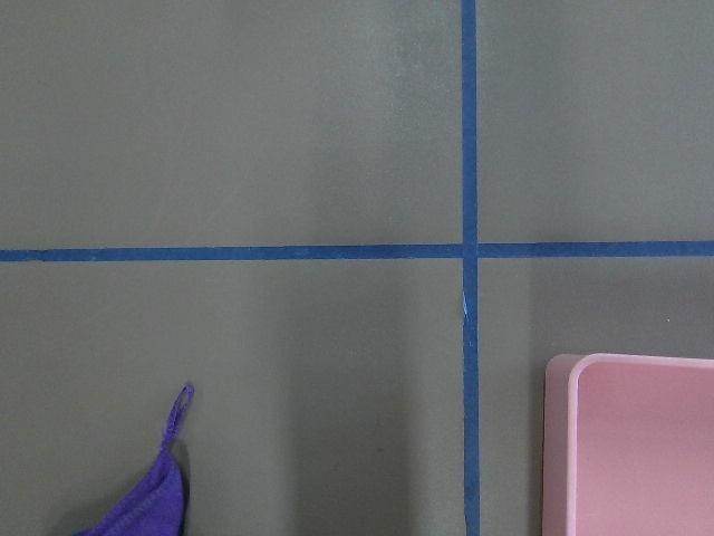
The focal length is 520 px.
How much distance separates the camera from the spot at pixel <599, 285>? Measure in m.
0.347
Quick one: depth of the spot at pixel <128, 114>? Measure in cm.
41.0
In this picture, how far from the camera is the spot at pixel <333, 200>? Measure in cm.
37.9
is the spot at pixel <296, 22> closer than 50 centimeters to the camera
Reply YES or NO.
YES.
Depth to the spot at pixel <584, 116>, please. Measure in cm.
35.6
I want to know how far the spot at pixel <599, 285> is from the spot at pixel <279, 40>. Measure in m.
0.293
